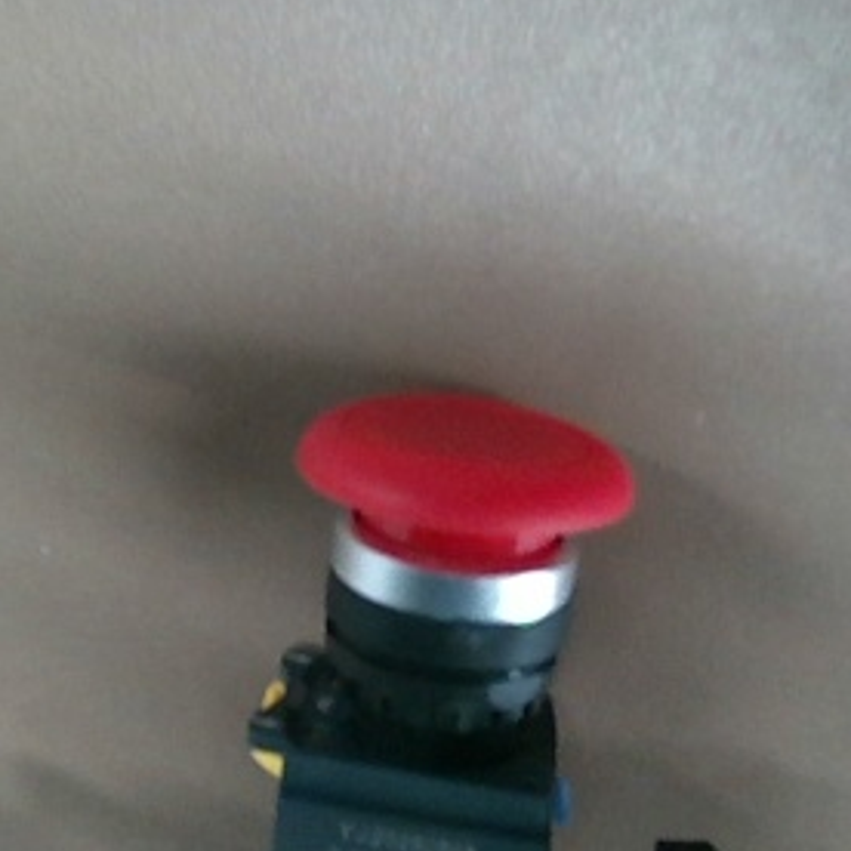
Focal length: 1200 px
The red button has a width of 0.037 m.
